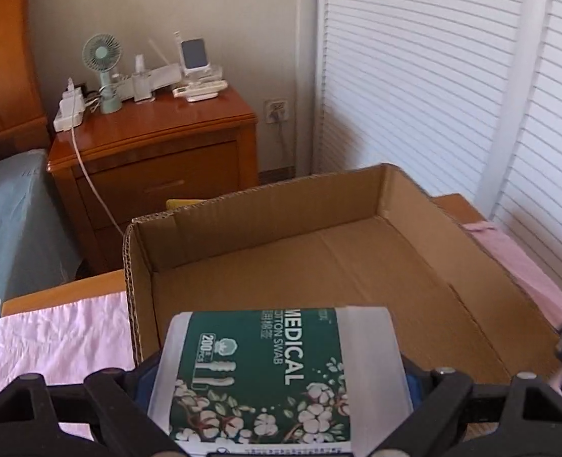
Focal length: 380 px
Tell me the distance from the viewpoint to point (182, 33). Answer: Approximately 0.982 metres.
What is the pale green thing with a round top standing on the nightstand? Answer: It is a small fan.
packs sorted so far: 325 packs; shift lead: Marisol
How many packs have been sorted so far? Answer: 325 packs.
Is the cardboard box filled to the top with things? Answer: No, it looks empty.
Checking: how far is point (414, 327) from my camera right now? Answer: Approximately 0.274 metres.
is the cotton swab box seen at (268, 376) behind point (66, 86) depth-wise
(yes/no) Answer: No.
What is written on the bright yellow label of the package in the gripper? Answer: The label is green, not yellow; it says "MEDICAL".
